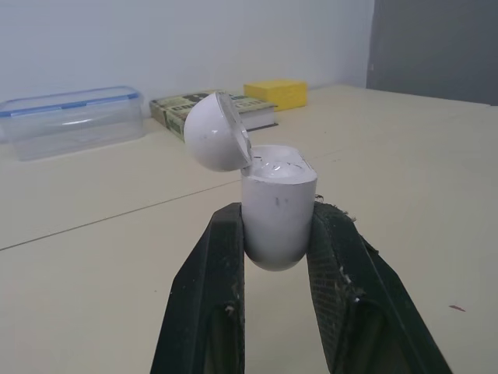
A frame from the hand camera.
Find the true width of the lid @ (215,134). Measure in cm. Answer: Around 1.6 centimeters across.
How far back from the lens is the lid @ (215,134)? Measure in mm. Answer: Roughly 74 millimeters from the viewpoint.
